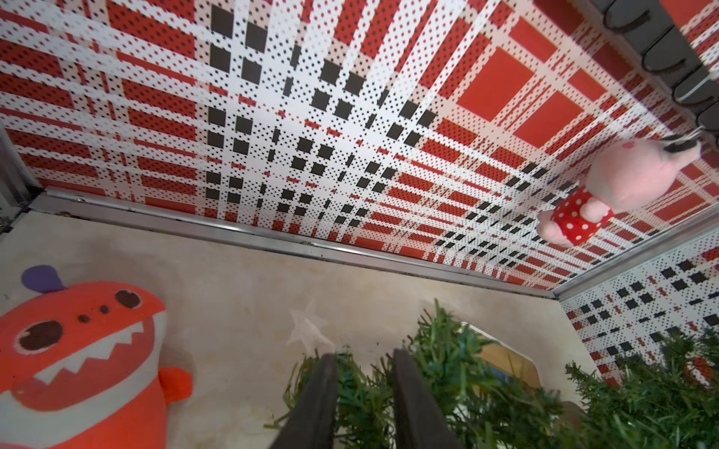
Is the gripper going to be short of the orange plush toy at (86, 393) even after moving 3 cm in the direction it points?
Yes.
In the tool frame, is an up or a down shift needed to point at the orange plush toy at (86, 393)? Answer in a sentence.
Move down.
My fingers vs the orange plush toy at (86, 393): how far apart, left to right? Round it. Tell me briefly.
Best guess: 21 cm left.
